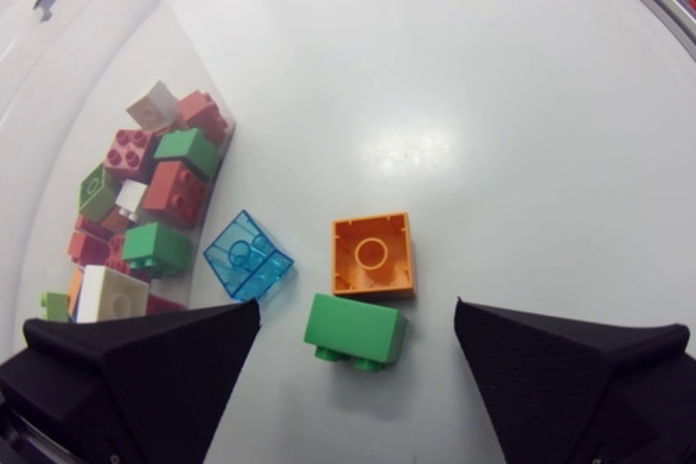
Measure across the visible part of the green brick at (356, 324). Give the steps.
True span: about 2.1 cm
Endpoints: (349, 360), (361, 301)
Span in the image = sqrt((361 - 349)^2 + (360 - 301)^2) = 60 px
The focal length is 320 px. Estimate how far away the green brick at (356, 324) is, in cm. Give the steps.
Distance = focal length * true span / span in the image = 320 * 2.1 / 60 = 11.2 cm
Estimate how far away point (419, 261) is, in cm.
14.0
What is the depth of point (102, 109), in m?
0.098
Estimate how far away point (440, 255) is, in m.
0.139
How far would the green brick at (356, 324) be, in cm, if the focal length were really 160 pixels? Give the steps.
Distance = focal length * true span / span in the image = 160 * 2.1 / 60 = 5.6 cm
